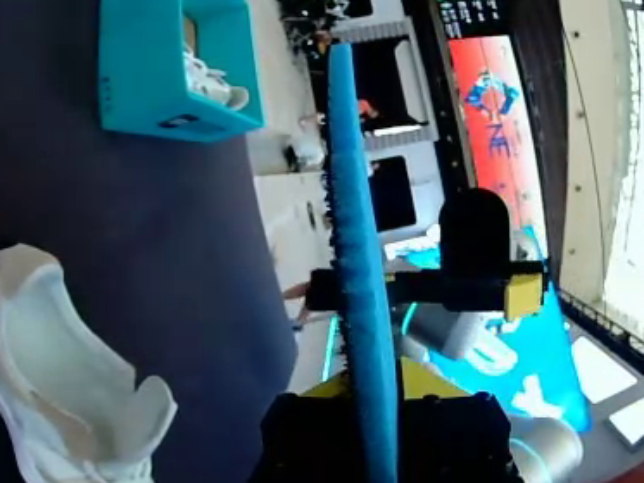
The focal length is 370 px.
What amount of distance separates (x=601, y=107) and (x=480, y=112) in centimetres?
254.2

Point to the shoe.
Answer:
(61, 392)

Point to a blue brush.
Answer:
(359,299)

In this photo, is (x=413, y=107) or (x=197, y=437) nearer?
(x=197, y=437)

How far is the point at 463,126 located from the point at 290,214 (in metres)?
4.246

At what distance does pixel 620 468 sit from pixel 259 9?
269.37 inches

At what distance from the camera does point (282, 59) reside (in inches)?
228.71

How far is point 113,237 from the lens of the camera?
41.1 cm

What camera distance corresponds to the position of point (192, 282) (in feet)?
1.970

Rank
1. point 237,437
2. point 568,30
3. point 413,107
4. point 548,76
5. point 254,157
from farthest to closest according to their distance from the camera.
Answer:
1. point 413,107
2. point 548,76
3. point 568,30
4. point 254,157
5. point 237,437

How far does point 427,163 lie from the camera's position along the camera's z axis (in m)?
7.528

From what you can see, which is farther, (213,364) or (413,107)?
(413,107)

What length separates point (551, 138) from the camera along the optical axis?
18.991 ft

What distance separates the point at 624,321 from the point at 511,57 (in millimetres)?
5737

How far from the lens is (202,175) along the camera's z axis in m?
0.716

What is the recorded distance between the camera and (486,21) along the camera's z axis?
6361 millimetres

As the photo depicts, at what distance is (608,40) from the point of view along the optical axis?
4.359 meters

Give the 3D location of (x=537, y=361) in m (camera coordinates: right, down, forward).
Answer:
(0.908, 0.544, 1.325)

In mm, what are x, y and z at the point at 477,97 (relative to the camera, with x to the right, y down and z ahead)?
(3119, -2982, 6603)
